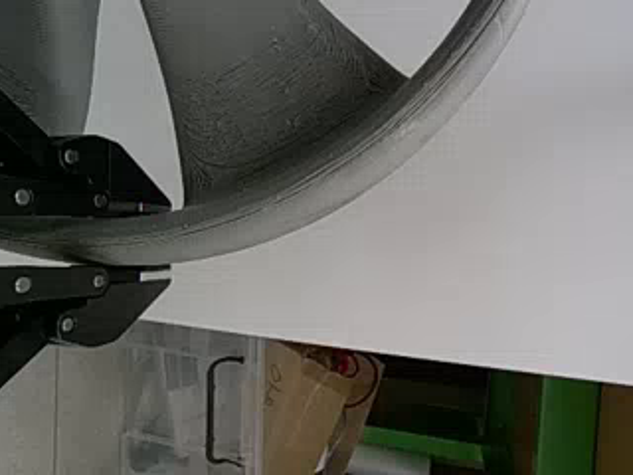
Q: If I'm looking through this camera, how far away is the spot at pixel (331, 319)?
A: 0.410 metres
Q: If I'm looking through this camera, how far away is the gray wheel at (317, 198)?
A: 0.117 metres
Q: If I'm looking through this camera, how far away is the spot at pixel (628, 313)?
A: 0.330 metres
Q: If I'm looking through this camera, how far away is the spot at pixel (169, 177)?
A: 0.466 metres
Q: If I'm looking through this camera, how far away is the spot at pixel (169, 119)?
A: 0.465 metres
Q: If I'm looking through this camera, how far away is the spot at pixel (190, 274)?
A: 0.457 metres
